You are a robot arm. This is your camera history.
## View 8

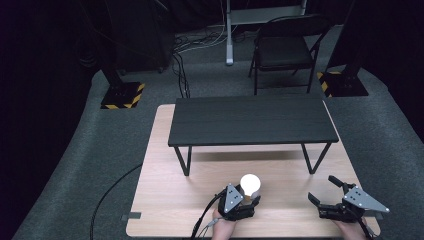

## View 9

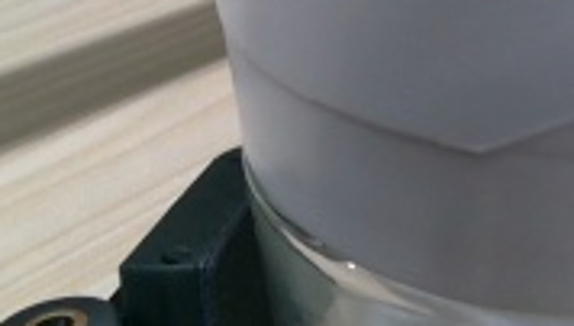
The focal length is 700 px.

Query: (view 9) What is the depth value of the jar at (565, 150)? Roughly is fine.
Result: 5 centimetres
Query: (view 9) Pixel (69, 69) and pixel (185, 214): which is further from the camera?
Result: Pixel (69, 69)
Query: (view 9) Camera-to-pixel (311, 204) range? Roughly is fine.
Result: 7 centimetres
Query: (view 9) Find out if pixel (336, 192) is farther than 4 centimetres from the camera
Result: Yep
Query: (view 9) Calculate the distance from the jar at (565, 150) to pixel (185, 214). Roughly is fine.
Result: 5 centimetres
